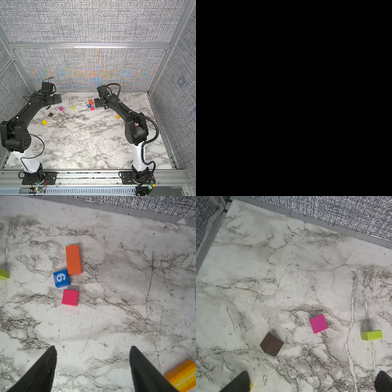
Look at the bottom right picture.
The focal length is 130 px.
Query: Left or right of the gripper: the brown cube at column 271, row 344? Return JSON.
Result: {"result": "left"}
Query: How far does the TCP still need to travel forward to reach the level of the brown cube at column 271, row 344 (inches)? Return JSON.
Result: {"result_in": 5}
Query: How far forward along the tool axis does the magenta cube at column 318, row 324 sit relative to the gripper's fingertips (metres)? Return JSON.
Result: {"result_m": 0.16}
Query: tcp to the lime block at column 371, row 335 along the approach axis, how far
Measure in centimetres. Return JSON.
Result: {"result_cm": 13}
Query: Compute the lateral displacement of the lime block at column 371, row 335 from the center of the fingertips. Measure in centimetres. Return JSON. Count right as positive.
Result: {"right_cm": 12}
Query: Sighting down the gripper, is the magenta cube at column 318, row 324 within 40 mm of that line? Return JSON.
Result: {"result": false}
